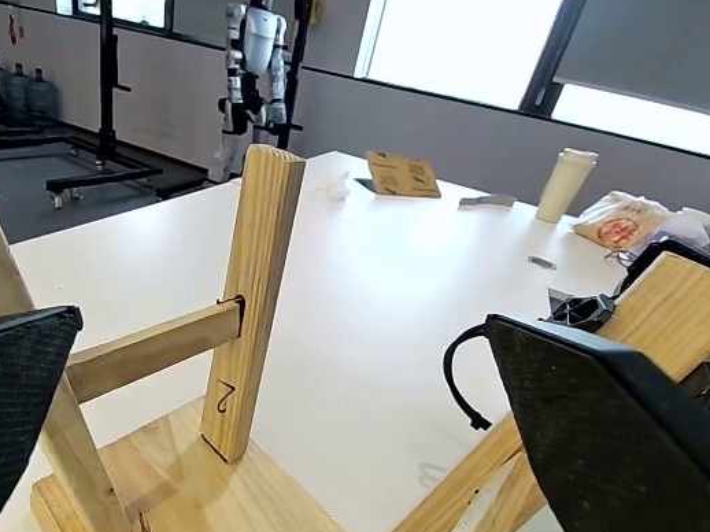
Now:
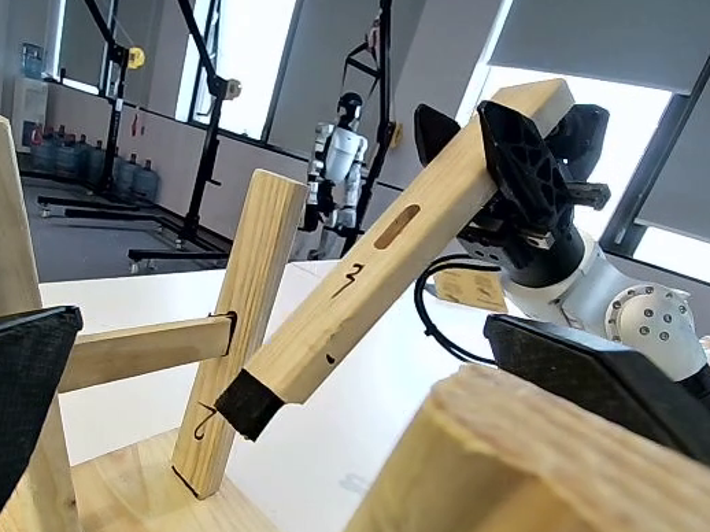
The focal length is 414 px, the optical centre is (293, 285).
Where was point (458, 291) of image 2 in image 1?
[395, 183]
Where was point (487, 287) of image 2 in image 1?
[420, 174]
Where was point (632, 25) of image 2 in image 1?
out of view
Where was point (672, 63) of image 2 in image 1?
out of view
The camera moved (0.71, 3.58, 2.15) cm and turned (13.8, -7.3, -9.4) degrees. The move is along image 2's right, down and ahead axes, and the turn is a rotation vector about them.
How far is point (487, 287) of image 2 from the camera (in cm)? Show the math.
Match in image 1: (420, 174)
Lens distortion: small
With the camera's turn undone = (420, 174) rotated by (-13.8, 7.3, 9.4) degrees = (485, 300)
Shift in y = 300 - 287 = 13 px
Pixels from centre = 300 - 285 = 15 px
Depth = (focal length * move down - pixels from centre * move ahead) / shift = (414 * 3.58 - 15 * 2.15) / 13 = (1482.12 - 32.25) / 13 = 1449.87 / 13 = 111.5 cm
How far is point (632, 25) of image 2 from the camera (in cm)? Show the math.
Match in image 1: out of view, so can't triangulate
Depth: about 201.1 cm
